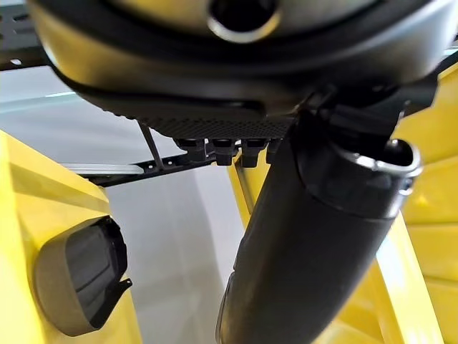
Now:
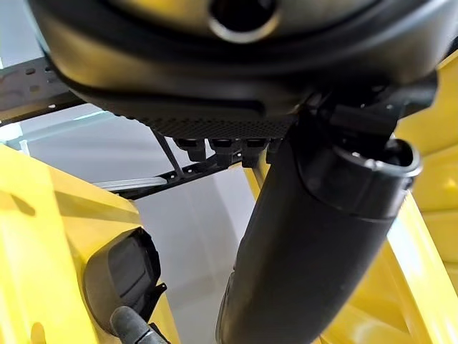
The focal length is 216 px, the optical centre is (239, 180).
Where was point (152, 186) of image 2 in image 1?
[126, 174]
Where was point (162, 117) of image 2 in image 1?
on the gripper
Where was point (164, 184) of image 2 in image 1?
[140, 174]
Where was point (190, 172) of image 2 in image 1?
[170, 164]
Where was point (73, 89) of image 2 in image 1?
on the gripper
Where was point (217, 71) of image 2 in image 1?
on the gripper
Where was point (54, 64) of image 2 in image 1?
on the gripper
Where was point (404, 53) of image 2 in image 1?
on the gripper
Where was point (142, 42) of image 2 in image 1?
on the gripper
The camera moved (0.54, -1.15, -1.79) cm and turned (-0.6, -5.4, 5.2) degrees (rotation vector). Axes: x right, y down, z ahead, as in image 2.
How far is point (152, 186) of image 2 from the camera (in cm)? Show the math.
Match in image 1: (126, 174)
Lens distortion: small
Corrected for the turn = (126, 174) rotated by (0.6, 5.4, -5.2) degrees = (151, 181)
Disparity in y = 181 - 186 = -5 px, too small to triangulate
Depth ≈ 56.9 cm
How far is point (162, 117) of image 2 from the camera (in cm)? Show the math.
Match in image 1: it moves with the camera, so can't triangulate
Depth ≈ 6.2 cm
